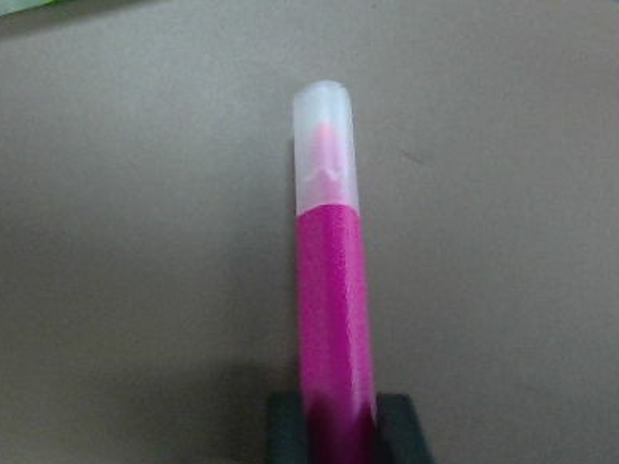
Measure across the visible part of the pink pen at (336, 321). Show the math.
True size ≈ 1.4 cm
Endpoints: (299, 324), (366, 319)
Apparent size = sqrt((366 - 299)^2 + (324 - 319)^2) = 67 px
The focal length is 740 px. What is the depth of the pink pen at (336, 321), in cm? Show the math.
Distance from the camera = focal length * true size / apparent size = 740 * 1.4 / 67 = 15.5 cm
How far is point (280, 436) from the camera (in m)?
0.139
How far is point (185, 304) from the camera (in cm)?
17.7
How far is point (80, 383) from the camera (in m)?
0.166
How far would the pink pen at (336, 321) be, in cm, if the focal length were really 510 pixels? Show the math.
Distance from the camera = focal length * true size / apparent size = 510 * 1.4 / 67 = 10.7 cm
